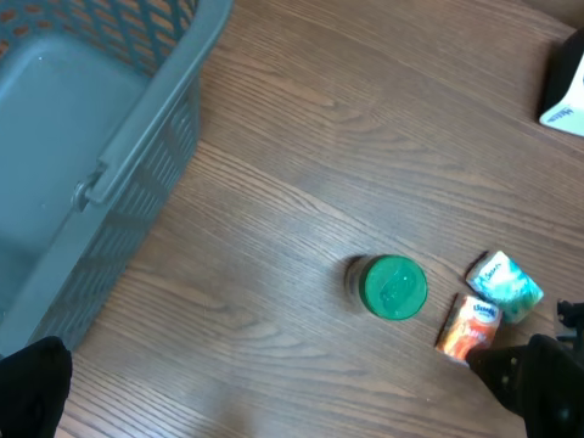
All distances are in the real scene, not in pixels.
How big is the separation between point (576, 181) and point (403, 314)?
0.33m

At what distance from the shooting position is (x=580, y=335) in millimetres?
380

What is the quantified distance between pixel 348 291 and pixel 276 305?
0.09m

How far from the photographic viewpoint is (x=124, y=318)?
44.8 cm

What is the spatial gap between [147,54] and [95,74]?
0.09 m

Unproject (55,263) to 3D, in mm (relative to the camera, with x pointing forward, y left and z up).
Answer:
(212, 130, -24)

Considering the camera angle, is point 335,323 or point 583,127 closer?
point 335,323

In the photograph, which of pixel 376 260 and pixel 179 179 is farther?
pixel 179 179

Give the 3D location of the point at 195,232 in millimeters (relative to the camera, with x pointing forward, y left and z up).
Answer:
(466, 115, -16)

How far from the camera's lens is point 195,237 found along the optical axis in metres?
0.47

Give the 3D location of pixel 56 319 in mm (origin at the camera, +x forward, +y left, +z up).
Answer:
(293, 179, -76)

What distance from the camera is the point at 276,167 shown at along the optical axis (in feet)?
1.59

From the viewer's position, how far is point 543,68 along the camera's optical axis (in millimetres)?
537

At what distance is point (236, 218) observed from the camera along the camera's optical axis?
0.47m

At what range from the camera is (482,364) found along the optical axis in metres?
0.43

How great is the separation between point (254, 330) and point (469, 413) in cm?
27.8

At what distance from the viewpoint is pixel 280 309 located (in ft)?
1.53

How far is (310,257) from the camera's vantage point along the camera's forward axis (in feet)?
1.56

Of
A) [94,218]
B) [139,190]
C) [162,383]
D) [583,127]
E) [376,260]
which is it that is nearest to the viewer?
[94,218]

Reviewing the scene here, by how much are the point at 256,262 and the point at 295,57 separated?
26.2 cm

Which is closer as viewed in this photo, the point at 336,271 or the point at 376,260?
the point at 376,260

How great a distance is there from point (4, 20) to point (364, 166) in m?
0.44

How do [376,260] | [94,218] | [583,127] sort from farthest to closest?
1. [583,127]
2. [376,260]
3. [94,218]
